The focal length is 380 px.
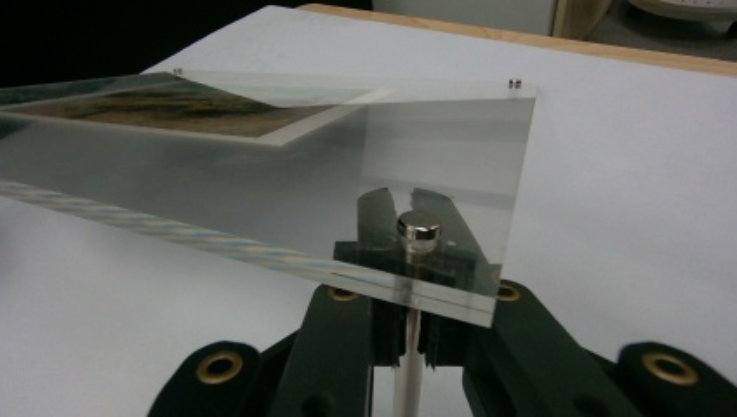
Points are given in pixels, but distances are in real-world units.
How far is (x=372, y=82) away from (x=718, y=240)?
23.1cm

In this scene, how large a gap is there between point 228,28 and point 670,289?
18.86 inches

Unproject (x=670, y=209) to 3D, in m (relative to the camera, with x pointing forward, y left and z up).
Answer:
(0.173, -0.140, -0.001)

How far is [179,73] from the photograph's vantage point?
377mm

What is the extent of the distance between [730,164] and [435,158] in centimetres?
14.3

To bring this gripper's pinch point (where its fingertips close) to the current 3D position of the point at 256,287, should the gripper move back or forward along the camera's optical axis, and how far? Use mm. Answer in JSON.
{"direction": "forward", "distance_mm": 72}

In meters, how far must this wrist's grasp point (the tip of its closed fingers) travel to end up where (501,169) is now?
0.119

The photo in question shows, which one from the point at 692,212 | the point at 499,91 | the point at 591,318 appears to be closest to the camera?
the point at 591,318

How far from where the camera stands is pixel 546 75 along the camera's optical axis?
26.3 centimetres

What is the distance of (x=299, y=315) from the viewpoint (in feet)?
0.558

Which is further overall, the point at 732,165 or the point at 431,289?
the point at 732,165

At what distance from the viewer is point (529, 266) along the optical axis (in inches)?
6.55

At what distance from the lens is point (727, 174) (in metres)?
0.180

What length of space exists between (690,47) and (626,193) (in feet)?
5.013

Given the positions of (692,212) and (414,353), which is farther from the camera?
(692,212)

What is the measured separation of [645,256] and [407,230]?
0.136m

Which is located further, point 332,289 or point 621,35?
point 621,35

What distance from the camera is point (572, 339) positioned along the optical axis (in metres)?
0.061

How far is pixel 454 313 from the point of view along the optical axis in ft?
0.229

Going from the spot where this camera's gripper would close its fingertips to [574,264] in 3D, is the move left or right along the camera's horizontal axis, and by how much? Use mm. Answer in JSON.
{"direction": "right", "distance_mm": 81}

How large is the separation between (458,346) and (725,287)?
13.8 cm

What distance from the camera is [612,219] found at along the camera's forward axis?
0.175 m

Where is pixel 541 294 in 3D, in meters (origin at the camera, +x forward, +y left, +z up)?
(0.157, -0.072, -0.036)

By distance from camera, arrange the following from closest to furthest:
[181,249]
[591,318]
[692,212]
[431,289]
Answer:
1. [431,289]
2. [591,318]
3. [692,212]
4. [181,249]

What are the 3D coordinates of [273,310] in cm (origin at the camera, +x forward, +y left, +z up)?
(17.4, 4.3, -4.7)

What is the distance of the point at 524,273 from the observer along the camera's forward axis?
16.5cm

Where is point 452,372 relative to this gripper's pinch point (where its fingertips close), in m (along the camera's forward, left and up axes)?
(0.025, -0.022, -0.054)
